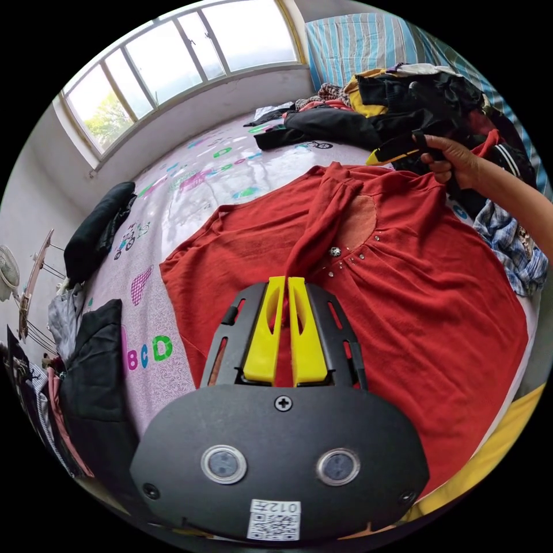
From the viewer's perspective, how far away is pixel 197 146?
3.291ft

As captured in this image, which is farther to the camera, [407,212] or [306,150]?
[306,150]

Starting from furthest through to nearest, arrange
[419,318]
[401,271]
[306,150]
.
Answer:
[306,150]
[401,271]
[419,318]

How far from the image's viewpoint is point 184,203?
20.18 inches

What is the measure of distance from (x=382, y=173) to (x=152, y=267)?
2.325 ft

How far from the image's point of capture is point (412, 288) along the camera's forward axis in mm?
214

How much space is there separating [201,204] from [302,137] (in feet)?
1.718

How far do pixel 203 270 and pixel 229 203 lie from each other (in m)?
0.234

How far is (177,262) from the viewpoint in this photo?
0.340 metres

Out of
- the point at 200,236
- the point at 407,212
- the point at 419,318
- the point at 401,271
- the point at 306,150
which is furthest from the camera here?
the point at 306,150

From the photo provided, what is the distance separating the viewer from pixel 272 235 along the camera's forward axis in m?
0.318

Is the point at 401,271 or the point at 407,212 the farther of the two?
the point at 407,212

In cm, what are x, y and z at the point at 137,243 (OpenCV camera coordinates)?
(-56.4, -14.9, 49.4)

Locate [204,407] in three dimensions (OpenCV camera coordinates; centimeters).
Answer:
(-2.6, 4.5, 4.4)

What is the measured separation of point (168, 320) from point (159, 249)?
0.260 metres

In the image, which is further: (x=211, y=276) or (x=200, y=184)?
(x=200, y=184)

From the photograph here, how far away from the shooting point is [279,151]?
0.536m

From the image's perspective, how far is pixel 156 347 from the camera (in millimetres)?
260

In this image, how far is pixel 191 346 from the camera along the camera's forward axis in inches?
9.75

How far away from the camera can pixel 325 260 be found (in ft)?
0.897

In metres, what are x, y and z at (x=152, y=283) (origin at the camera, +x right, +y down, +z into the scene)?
(-0.327, 0.007, 0.349)

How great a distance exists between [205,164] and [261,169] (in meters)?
0.415

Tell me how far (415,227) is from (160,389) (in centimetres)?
60.5
